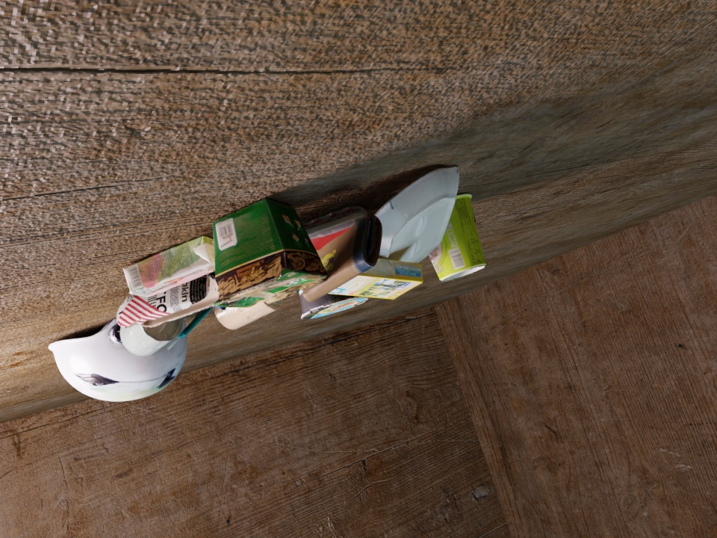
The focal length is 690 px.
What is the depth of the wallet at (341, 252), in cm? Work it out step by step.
Edge pixels: (301, 295), (381, 237)
True size ≈ 12.7 cm
Size in the image = √((381 - 301)² + (295 - 237)²) = 99 px
Distance from the camera = focal length · true size / size in the image = 690 · 12.7 / 99 = 88.5 cm
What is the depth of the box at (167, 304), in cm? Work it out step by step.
Edge pixels: (116, 318), (218, 291)
True size ≈ 16.6 cm
Size in the image = √((218 - 116)² + (318 - 291)²) = 106 px
Distance from the camera = focal length · true size / size in the image = 690 · 16.6 / 106 = 108.1 cm
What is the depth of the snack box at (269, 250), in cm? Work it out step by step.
Edge pixels: (214, 276), (317, 252)
True size ≈ 12.8 cm
Size in the image = √((317 - 214)² + (276 - 252)²) = 106 px
Distance from the camera = focal length · true size / size in the image = 690 · 12.8 / 106 = 83.3 cm
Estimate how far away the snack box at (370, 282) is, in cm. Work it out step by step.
Edge pixels: (329, 293), (421, 266)
True size ≈ 13.7 cm
Size in the image = √((421 - 329)² + (293 - 266)²) = 96 px
Distance from the camera = focal length · true size / size in the image = 690 · 13.7 / 96 = 98.5 cm
